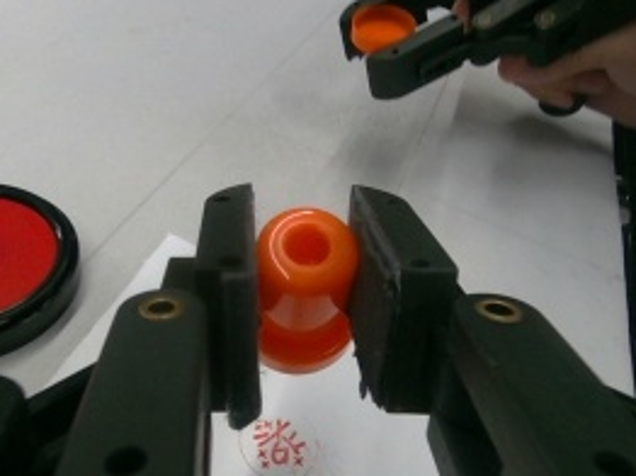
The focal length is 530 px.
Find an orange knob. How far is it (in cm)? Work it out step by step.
Location: (304, 241)
Edge pixels: (308, 210), (308, 370)
Size in the image = 370 − 210 = 160 px
Physical size ≈ 3.1 cm
Distance = focal length × physical size / size in the image = 530 × 3.1 / 160 = 10.3 cm
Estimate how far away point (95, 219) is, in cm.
20.3
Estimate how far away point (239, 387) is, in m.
0.082
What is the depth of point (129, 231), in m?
0.202
